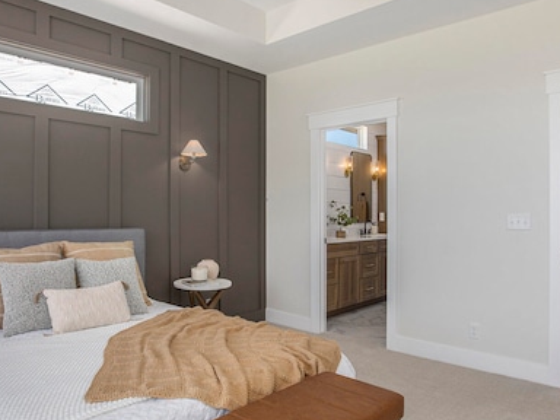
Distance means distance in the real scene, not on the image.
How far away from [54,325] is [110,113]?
6.47ft

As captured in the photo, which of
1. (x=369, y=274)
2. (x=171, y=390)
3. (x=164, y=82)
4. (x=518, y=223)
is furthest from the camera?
(x=369, y=274)

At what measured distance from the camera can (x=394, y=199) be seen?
399 cm

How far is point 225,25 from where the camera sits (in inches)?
150

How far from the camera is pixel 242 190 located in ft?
15.8

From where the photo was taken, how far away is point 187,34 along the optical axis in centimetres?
393

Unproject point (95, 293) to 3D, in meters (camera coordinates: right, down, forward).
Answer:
(-1.08, 0.49, 2.66)

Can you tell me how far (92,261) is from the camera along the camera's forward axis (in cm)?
294

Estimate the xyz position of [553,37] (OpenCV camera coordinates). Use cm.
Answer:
(194, -123, 320)

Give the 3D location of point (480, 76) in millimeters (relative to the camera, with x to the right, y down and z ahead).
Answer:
(1576, -1046, 3540)

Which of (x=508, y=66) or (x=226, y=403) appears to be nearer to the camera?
(x=226, y=403)

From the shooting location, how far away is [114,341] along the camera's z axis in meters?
2.24

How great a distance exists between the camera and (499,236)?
341 centimetres

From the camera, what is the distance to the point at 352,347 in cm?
407

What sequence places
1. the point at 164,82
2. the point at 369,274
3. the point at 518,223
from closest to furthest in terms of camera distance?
the point at 518,223
the point at 164,82
the point at 369,274

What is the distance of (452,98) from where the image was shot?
369 cm

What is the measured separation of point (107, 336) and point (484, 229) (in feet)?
9.14

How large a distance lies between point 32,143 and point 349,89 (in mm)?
2769

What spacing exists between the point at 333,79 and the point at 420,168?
52.4 inches

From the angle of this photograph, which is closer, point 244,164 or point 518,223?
point 518,223

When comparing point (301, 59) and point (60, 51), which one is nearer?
point (60, 51)

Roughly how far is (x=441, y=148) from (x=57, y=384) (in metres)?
3.21

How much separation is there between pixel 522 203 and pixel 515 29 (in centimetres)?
130
